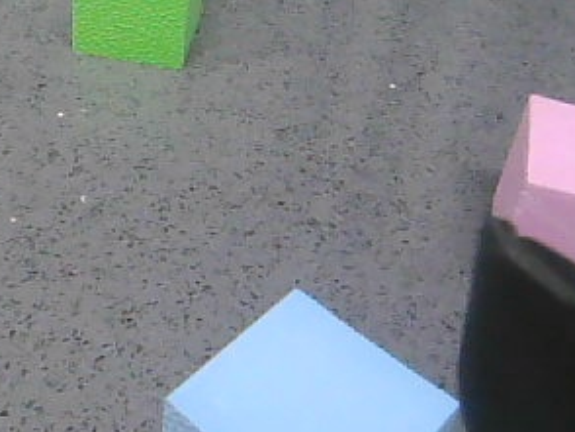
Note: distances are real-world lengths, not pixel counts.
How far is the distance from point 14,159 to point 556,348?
14.46 inches

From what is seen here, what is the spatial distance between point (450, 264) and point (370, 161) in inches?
2.71

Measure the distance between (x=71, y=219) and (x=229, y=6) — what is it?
0.198 meters

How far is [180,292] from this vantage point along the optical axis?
387 mm

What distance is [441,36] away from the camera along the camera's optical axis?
55.4 cm

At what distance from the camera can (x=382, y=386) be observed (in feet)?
0.966

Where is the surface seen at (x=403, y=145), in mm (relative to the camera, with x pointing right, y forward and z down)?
(56, 475, -34)

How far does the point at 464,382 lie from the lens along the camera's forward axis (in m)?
0.113

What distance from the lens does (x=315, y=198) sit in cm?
43.8

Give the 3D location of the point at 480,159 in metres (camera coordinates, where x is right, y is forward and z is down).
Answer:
(0.091, 0.476, -0.028)

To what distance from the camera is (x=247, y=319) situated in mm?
381

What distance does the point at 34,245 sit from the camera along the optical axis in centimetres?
39.3

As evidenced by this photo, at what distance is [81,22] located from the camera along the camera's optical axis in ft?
1.582

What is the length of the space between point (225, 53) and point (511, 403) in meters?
0.427

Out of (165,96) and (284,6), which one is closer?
(165,96)

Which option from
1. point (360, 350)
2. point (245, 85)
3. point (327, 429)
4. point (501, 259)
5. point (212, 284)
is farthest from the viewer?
point (245, 85)

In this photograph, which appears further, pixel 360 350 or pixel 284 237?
pixel 284 237

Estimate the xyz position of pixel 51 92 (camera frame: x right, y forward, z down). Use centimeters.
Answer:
(-11.8, 46.9, -6.1)

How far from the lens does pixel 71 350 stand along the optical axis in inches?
14.08

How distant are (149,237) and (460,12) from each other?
0.881 feet

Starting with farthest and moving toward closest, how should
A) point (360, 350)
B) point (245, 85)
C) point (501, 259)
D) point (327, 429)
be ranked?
point (245, 85) > point (360, 350) > point (327, 429) > point (501, 259)

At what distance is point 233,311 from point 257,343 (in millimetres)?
86

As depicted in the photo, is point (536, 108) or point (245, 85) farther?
point (245, 85)
